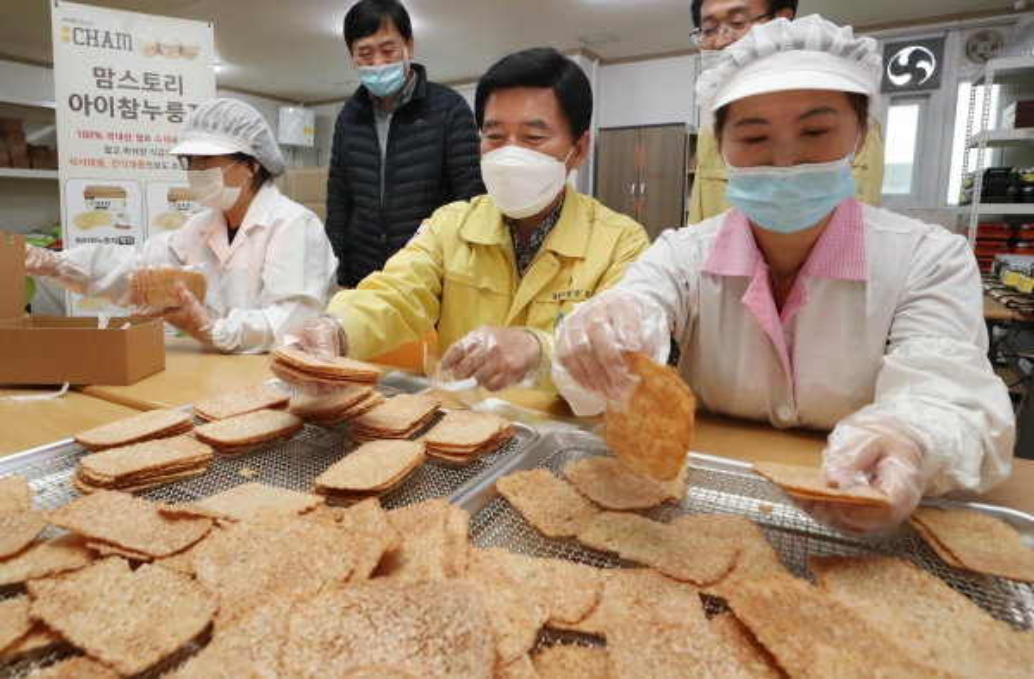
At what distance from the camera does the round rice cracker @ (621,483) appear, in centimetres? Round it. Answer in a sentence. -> Its depth is about 83 centimeters.
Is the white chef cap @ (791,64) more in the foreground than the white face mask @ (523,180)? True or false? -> True
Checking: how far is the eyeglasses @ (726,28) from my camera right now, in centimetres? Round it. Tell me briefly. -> Approximately 148 centimeters.
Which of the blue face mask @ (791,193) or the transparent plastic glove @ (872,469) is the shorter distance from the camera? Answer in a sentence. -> The transparent plastic glove is in front.
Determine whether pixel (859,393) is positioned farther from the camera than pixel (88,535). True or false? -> True
